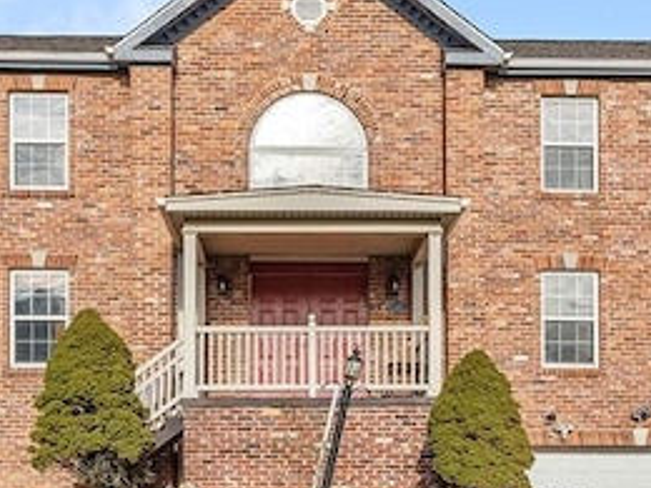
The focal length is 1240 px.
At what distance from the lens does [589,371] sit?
18.3 m

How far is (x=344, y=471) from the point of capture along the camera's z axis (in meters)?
15.9

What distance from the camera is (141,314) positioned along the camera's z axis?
58.5ft

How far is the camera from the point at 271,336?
55.5 feet

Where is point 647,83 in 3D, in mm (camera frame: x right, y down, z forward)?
(4850, -2416, 18950)

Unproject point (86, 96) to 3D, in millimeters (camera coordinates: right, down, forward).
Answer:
(-3526, -2175, 18304)

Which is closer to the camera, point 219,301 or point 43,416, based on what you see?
point 43,416

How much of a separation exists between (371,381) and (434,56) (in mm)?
5056

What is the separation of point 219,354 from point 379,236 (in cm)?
273

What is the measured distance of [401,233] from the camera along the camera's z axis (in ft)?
55.6

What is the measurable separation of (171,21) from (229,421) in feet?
19.8

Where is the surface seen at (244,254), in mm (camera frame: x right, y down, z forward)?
(-1204, 149, 18322)

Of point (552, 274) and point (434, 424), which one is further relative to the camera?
point (552, 274)

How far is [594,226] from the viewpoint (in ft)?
61.2

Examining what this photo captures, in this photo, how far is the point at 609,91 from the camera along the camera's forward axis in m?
18.9

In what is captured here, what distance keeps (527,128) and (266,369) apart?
17.9 feet

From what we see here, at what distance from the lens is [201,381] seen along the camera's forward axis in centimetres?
1649

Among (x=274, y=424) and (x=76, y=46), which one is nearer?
(x=274, y=424)

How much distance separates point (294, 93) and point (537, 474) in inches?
261

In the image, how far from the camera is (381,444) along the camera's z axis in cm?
1606

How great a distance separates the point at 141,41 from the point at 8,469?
21.1 ft
